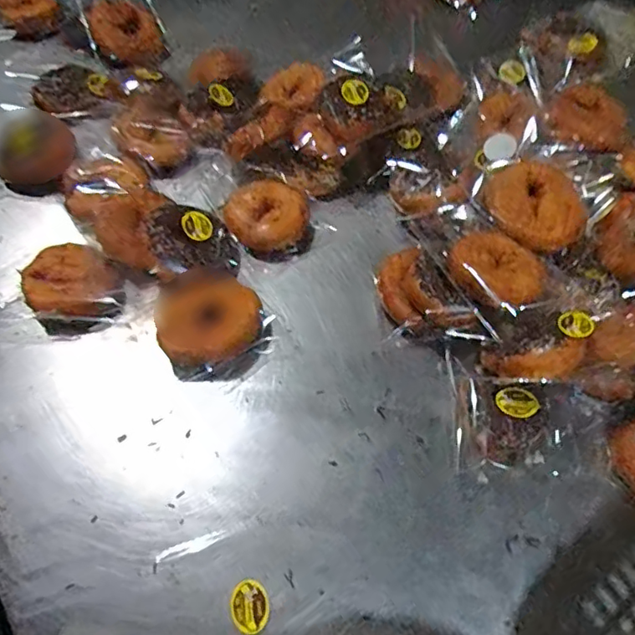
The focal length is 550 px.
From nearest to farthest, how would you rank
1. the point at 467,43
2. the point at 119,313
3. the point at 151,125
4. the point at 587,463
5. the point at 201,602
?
the point at 201,602, the point at 587,463, the point at 119,313, the point at 151,125, the point at 467,43

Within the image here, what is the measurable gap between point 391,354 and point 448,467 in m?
0.129

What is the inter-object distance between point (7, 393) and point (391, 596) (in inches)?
16.60

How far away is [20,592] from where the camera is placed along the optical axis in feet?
1.547

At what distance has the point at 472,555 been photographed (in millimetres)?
497

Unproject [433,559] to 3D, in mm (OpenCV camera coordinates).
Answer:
(104, 215, 493)

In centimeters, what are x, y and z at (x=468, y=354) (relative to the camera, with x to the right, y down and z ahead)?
(15.1, 3.6, 54.8)

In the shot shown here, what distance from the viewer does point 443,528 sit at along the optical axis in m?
0.504

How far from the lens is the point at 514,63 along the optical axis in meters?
0.792

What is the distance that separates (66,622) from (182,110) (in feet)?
1.958

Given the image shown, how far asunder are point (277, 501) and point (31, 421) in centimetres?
25.7

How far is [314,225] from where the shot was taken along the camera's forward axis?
2.215 feet

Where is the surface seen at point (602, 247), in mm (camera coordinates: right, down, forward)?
(293, -72, 560)

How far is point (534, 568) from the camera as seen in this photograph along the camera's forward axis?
1.627ft

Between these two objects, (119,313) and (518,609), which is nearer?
(518,609)

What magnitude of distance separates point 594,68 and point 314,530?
805mm

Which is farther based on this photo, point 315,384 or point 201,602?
point 315,384

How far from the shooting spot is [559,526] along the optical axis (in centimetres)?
50.7

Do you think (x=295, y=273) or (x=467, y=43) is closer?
(x=295, y=273)

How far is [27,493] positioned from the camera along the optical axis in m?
0.514

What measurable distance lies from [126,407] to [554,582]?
431 mm

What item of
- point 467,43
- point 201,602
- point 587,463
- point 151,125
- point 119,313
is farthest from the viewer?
point 467,43

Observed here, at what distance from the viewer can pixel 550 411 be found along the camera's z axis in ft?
1.712
